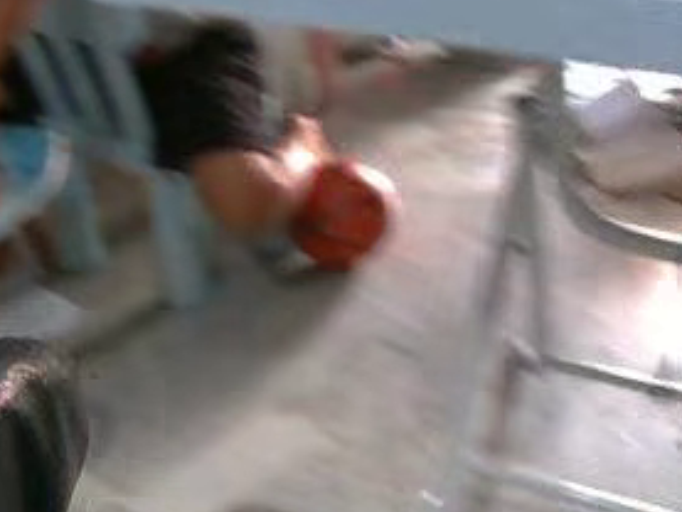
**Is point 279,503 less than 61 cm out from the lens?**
Nope

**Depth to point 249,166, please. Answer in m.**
1.359 m

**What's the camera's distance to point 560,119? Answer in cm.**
97.7 cm

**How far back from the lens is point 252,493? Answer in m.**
1.201 m

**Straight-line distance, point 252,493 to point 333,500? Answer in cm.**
10.0 cm

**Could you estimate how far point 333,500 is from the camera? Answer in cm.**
118.6 cm

